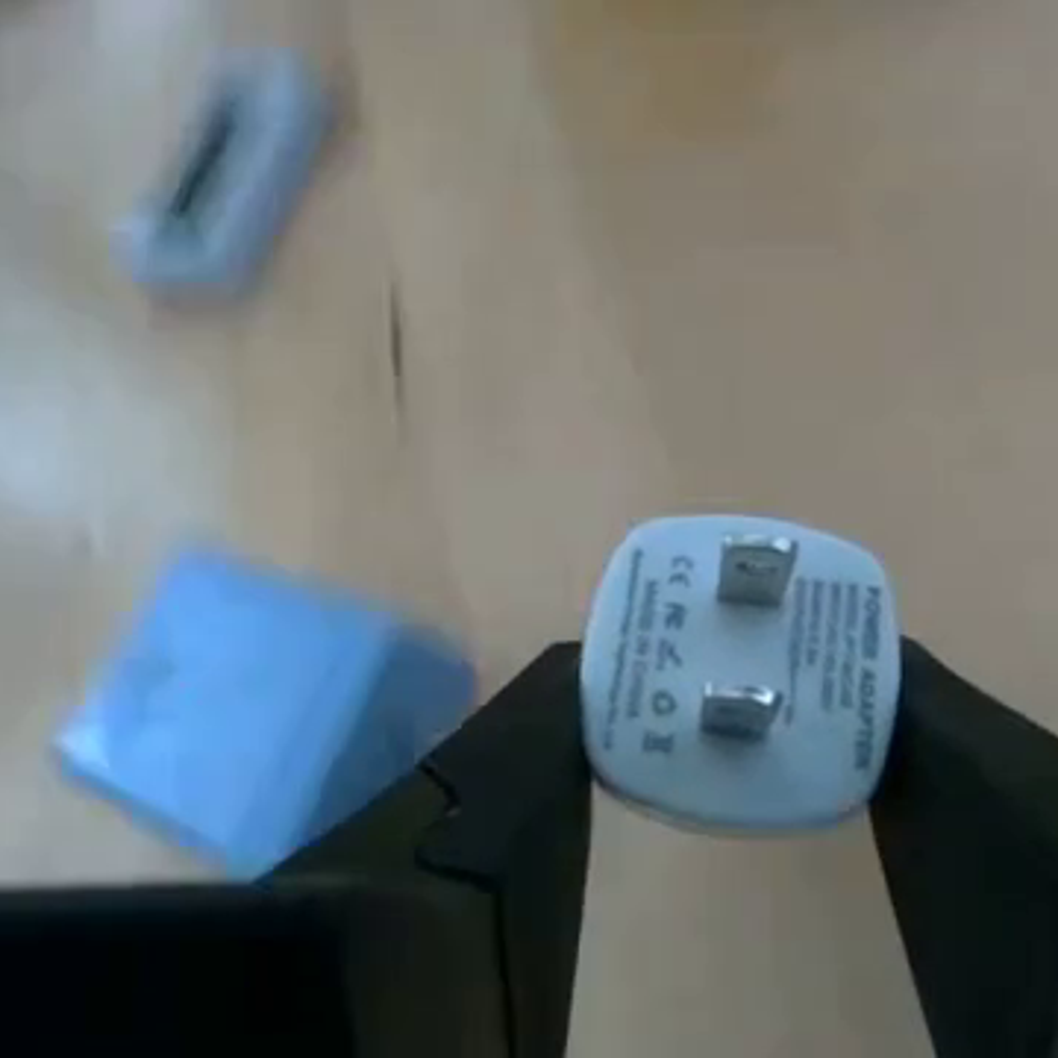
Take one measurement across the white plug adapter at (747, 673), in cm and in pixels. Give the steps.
Physical size ≈ 3.0 cm
Edge pixels: (583, 663), (900, 684)
Size in pixels = √((900 − 583)² + (684 − 663)²) = 318 px
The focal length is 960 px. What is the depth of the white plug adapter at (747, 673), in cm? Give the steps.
Distance = focal length × physical size / size in pixels = 960 × 3.0 / 318 = 9.1 cm
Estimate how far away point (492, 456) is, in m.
0.187
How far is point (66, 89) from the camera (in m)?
0.308
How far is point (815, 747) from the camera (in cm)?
8.8
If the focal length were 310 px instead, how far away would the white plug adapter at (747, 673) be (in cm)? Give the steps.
Distance = focal length × physical size / size in pixels = 310 × 3.0 / 318 = 2.9 cm
